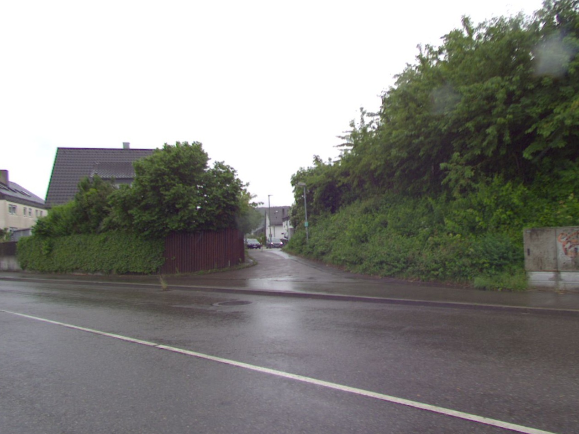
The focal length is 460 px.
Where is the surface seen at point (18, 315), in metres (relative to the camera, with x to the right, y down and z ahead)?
(-6.04, 2.16, 10.64)

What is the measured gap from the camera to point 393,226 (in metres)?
16.9

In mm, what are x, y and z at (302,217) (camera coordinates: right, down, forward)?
(962, 51, 30617)

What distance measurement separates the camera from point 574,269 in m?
10.8

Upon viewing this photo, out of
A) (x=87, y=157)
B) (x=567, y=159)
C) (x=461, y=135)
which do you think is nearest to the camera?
(x=567, y=159)

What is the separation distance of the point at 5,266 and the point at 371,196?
74.1 ft

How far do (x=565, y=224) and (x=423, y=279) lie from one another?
13.4ft

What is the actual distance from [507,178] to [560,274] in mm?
4649

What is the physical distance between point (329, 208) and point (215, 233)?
34.3 feet

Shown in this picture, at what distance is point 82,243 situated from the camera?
2225 centimetres

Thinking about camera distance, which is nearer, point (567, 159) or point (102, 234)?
point (567, 159)

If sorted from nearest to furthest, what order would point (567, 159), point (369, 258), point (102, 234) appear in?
point (567, 159)
point (369, 258)
point (102, 234)

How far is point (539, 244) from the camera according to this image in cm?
1137

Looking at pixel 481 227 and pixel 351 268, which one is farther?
pixel 351 268

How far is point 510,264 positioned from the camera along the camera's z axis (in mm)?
11913

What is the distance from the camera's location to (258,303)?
11.6 metres

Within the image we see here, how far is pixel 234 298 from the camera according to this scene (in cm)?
1279

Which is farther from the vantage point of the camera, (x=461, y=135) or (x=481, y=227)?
(x=461, y=135)

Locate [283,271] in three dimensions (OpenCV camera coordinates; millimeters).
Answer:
(-221, 2195, 18702)

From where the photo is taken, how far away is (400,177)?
18417 mm

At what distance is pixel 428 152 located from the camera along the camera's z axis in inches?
626

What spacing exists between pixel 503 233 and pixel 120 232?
15.7 m

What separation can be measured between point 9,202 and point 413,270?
57.2m
